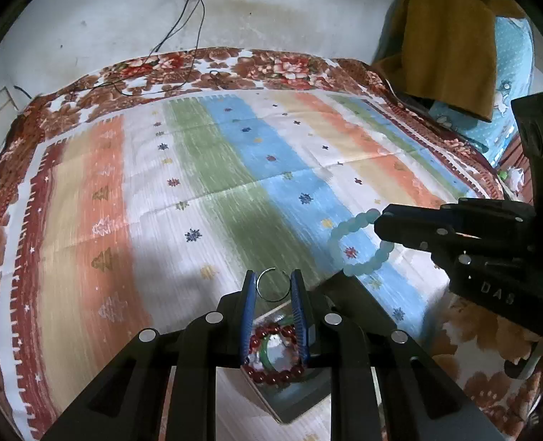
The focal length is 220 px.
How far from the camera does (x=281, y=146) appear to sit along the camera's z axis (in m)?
0.451

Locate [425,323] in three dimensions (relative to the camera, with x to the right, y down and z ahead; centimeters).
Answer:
(23.1, 15.3, 24.2)

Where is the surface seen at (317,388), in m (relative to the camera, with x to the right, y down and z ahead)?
(0.050, 0.181, 0.182)

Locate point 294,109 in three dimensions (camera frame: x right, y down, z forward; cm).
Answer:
(6.9, -33.2, 59.5)

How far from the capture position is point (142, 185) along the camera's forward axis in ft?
1.049

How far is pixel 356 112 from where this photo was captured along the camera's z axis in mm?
708

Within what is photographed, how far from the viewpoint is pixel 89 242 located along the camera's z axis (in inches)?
9.28

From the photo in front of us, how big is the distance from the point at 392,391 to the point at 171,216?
1.029 feet

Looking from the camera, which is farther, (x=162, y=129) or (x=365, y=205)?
(x=162, y=129)

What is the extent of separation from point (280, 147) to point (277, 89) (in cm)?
40.7

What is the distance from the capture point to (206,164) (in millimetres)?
377

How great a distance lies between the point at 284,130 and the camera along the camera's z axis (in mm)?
497

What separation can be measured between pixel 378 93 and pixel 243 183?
1069mm

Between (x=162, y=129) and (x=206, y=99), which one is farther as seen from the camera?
(x=206, y=99)

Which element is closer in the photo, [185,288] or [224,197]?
[185,288]

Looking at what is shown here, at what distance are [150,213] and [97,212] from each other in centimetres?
9.9

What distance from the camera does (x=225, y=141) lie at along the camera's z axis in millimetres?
431

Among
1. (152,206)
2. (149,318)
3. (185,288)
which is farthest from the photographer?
(152,206)

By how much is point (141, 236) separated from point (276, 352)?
0.748 ft

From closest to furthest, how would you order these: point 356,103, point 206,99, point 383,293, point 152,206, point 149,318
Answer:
point 149,318
point 383,293
point 152,206
point 206,99
point 356,103

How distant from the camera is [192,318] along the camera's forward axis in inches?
8.43

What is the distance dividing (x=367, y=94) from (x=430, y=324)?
110.4cm

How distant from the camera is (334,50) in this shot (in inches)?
38.29
